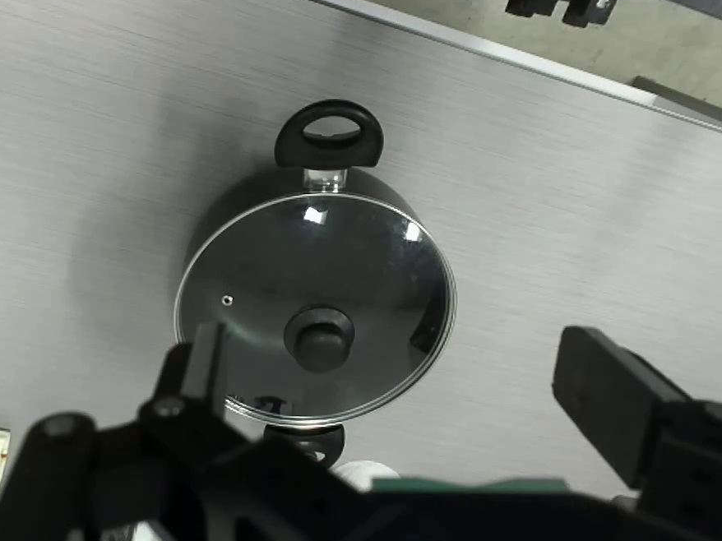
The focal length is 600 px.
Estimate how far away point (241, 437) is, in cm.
10.5
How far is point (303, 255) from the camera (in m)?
0.51
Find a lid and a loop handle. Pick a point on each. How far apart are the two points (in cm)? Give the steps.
Lid: at (316, 282), depth: about 52.0 cm
Loop handle: at (300, 153), depth: about 46.9 cm
Gap across the image: about 10.2 cm
Depth gap = 52.0 - 46.9 = 5.1 cm
Total distance = sqrt(gap across the image^2 + depth gap^2) = sqrt(10.2^2 + 5.1^2) = 11.4 cm
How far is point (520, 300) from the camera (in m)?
0.67
